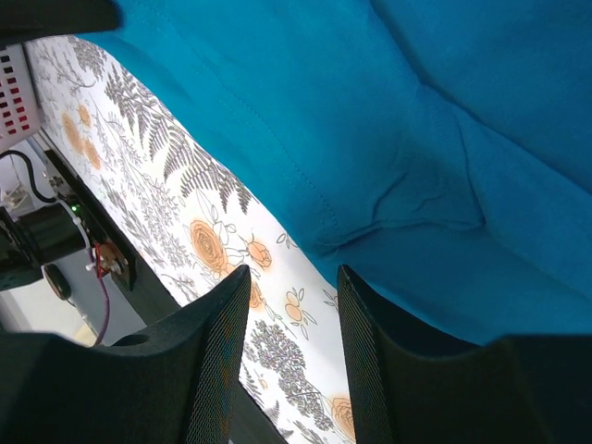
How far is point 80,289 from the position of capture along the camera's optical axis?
694mm

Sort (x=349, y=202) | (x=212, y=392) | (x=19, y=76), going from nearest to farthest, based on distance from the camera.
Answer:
1. (x=212, y=392)
2. (x=349, y=202)
3. (x=19, y=76)

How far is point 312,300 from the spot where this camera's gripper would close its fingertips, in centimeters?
4.9

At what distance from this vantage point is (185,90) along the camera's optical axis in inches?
6.84

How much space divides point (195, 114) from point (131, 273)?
10.90 inches

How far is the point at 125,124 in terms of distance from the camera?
0.860 feet

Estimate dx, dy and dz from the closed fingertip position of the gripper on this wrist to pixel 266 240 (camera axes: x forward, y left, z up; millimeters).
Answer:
(50, 15, 11)

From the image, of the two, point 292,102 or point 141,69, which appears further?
point 141,69

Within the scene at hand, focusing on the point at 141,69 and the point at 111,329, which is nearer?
the point at 141,69

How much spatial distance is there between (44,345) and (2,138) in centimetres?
45.5

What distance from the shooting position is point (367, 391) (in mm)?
82

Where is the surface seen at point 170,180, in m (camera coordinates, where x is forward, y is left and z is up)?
(0.248, 0.086, 0.031)

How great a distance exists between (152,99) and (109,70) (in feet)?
0.177

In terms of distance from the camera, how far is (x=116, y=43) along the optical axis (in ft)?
0.556

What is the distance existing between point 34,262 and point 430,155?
42.1 centimetres

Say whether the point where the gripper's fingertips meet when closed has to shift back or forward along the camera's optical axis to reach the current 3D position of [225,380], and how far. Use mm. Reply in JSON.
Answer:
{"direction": "back", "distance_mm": 53}

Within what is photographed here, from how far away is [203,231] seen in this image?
245mm

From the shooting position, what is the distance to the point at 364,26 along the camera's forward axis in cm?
10.2

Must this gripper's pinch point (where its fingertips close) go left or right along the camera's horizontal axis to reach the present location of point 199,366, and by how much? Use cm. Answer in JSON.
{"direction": "left", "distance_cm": 1.8}

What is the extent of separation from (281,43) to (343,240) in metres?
0.075

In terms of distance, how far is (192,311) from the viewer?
0.312 feet

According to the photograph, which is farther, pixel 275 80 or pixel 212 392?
pixel 275 80

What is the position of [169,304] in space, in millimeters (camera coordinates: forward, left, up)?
(357, 125, -77)

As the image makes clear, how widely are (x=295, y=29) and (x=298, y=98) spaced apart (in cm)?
2.4

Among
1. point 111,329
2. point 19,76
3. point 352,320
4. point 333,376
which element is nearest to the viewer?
point 352,320

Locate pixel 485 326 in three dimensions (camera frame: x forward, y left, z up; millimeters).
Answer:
(120, -63, -33)

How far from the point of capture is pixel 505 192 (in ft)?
0.308
